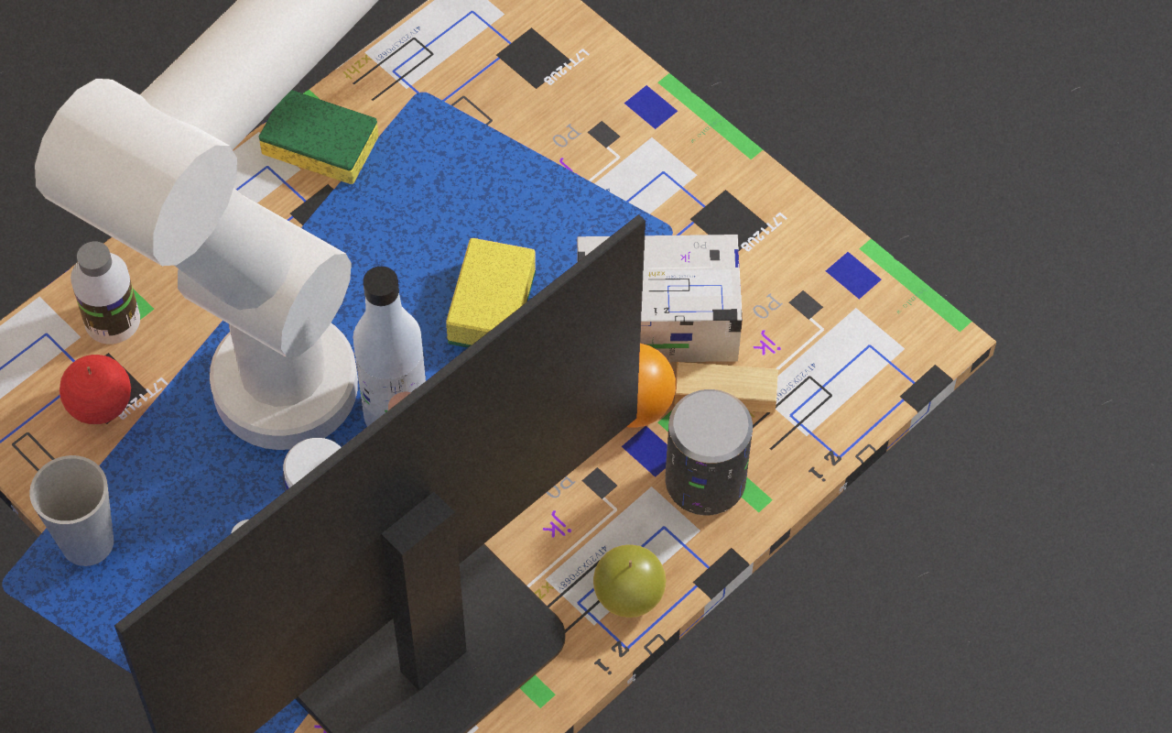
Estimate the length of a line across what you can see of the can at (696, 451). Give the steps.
Actual span ~ 7.2 cm
Edge pixels: (666, 449), (748, 455)
Apparent span = sqrt((748 - 666)**2 + (455 - 449)**2) = 82 px
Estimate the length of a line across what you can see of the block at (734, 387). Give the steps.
Actual span ~ 9.4 cm
Edge pixels: (675, 383), (777, 391)
Apparent span = sqrt((777 - 675)**2 + (391 - 383)**2) = 102 px
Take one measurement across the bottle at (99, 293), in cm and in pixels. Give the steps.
Actual span ~ 5.1 cm
Edge pixels: (77, 300), (131, 284)
Apparent span = sqrt((131 - 77)**2 + (300 - 284)**2) = 56 px
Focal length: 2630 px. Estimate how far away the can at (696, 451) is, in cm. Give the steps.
Distance from the camera = focal length * actual span / apparent span = 2630 * 7.2 / 82 = 230.9 cm
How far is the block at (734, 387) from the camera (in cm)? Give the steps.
Distance from the camera = focal length * actual span / apparent span = 2630 * 9.4 / 102 = 242.4 cm
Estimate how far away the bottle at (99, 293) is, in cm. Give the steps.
Distance from the camera = focal length * actual span / apparent span = 2630 * 5.1 / 56 = 239.5 cm
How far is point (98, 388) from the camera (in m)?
2.386
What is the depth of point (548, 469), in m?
2.232
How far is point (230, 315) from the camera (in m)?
2.255
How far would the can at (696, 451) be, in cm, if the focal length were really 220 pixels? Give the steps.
Distance from the camera = focal length * actual span / apparent span = 220 * 7.2 / 82 = 19.3 cm
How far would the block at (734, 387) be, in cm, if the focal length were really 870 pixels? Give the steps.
Distance from the camera = focal length * actual span / apparent span = 870 * 9.4 / 102 = 80.2 cm
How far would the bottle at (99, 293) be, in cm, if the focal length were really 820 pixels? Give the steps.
Distance from the camera = focal length * actual span / apparent span = 820 * 5.1 / 56 = 74.7 cm
